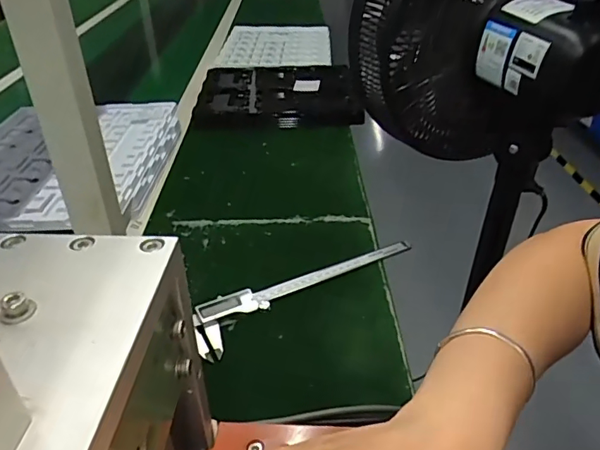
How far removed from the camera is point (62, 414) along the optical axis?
5.69 inches

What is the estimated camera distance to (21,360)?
0.16m

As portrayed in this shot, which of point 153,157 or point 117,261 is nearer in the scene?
point 117,261

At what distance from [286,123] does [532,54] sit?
47.7 cm

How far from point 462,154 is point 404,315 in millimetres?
626

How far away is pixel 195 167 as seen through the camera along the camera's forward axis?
76.3cm

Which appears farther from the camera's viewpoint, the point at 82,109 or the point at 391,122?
the point at 391,122

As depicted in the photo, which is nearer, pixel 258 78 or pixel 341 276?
pixel 341 276

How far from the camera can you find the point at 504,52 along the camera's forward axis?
540mm

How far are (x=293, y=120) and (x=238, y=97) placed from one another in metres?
0.15

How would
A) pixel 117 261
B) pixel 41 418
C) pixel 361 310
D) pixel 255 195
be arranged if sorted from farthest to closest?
pixel 255 195 → pixel 361 310 → pixel 117 261 → pixel 41 418

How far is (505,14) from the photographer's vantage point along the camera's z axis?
525 millimetres

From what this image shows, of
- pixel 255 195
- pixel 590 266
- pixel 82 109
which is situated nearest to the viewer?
pixel 590 266

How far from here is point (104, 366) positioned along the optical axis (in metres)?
0.16

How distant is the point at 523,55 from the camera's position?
51.2 cm

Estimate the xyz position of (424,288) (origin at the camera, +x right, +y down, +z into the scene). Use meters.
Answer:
(0.298, 0.152, 1.194)

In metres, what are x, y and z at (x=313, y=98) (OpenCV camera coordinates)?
(0.027, -0.253, 0.999)

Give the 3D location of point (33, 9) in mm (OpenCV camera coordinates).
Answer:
(-219, -177, 410)

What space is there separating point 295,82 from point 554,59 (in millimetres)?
593

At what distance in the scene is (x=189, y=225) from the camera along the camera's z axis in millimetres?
650

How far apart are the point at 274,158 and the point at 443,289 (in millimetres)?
603

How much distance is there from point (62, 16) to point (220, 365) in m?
0.34

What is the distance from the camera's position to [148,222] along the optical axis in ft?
2.15
